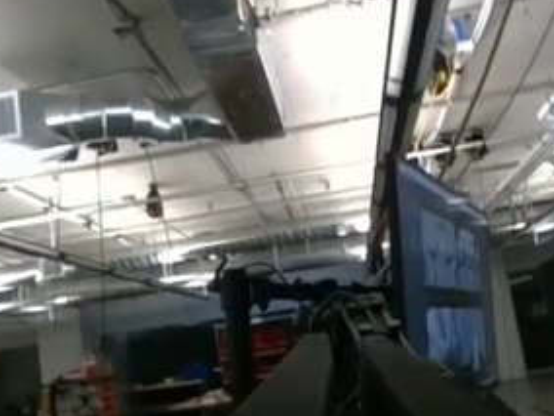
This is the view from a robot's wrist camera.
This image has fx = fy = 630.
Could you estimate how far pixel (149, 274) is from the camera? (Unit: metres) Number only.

5.214

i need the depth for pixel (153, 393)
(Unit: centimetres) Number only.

483.6

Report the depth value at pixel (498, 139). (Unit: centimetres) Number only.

467.1

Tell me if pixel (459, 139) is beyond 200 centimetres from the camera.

Yes.

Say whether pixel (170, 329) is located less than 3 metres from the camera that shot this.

No.

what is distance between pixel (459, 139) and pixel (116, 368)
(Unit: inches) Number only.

123.5

